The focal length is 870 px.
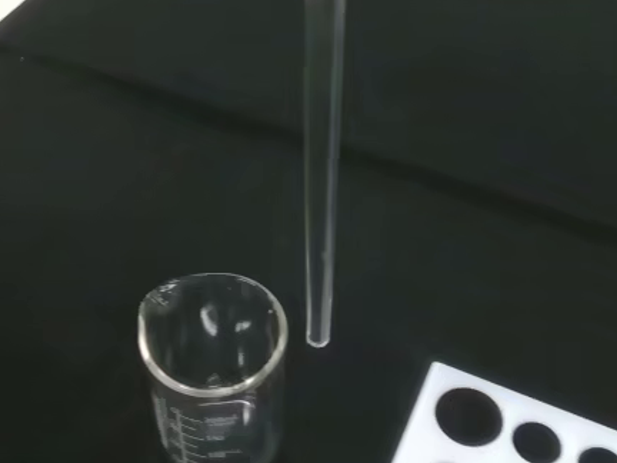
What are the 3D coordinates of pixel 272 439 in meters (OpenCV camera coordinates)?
(-0.019, 0.106, 0.447)

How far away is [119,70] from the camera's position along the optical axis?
678 mm

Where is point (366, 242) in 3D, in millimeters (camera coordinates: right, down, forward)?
(38, 7, 572)

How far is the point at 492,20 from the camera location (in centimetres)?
74.6

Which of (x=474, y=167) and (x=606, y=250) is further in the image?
(x=474, y=167)

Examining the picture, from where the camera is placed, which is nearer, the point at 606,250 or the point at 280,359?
the point at 280,359

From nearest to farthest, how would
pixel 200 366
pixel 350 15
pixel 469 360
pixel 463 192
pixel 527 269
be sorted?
pixel 200 366
pixel 469 360
pixel 527 269
pixel 463 192
pixel 350 15

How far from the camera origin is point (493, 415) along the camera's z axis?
0.395 metres

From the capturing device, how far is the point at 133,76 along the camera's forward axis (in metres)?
0.675

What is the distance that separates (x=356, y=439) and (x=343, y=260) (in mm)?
126

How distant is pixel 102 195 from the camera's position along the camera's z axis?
590 mm

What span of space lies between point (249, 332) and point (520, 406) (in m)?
0.136

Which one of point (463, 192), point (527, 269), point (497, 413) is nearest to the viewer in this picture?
point (497, 413)

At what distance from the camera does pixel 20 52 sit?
68.8 cm

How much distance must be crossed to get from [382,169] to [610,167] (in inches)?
6.55

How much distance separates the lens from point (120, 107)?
2.134 ft

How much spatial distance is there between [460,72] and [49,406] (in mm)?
407

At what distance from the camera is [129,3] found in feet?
2.422

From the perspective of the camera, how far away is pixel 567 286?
55.4 cm

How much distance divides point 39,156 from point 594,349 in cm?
39.0

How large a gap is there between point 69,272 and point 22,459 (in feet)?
0.413

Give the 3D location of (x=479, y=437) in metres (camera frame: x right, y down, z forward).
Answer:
(0.076, 0.092, 0.387)
